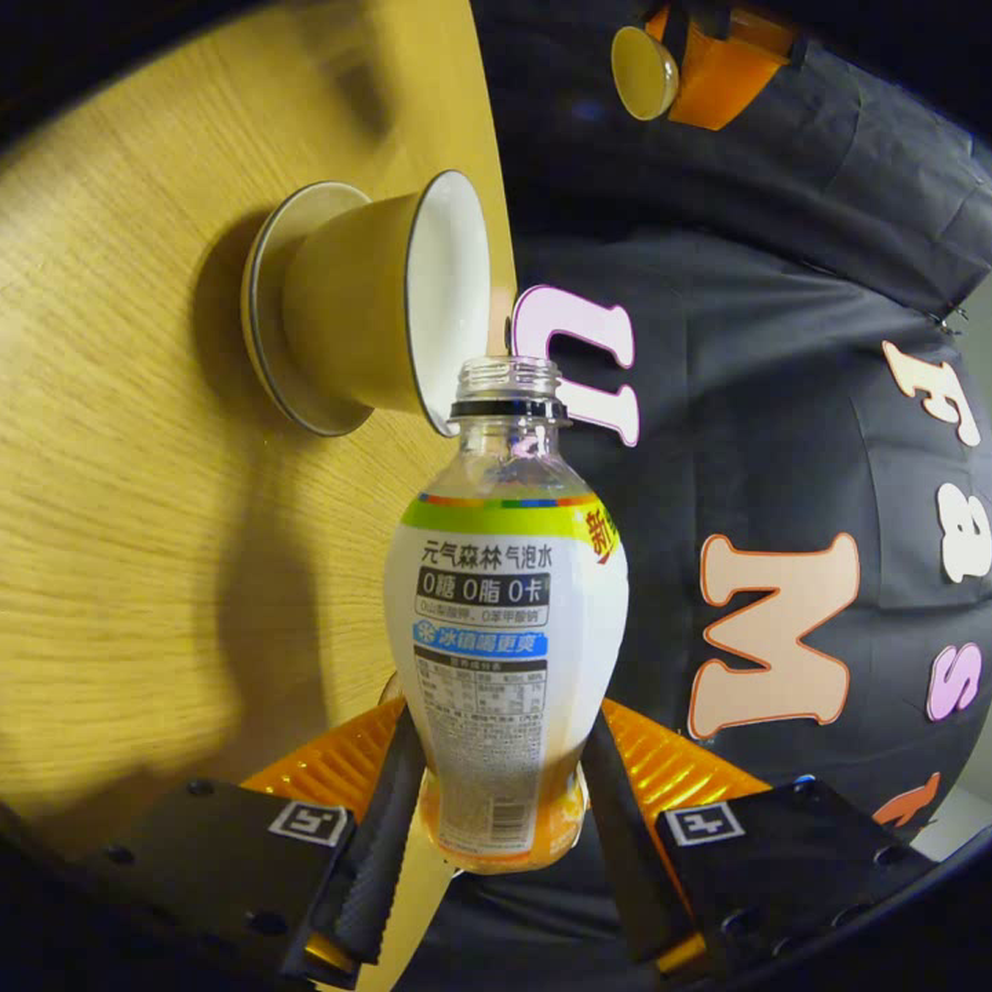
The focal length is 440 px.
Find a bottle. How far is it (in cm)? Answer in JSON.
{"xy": [509, 560], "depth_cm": 9.0}
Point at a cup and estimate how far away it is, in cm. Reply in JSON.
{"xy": [386, 277], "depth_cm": 9.5}
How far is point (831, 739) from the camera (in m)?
0.540
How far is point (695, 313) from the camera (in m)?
0.801
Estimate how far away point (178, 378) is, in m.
0.091
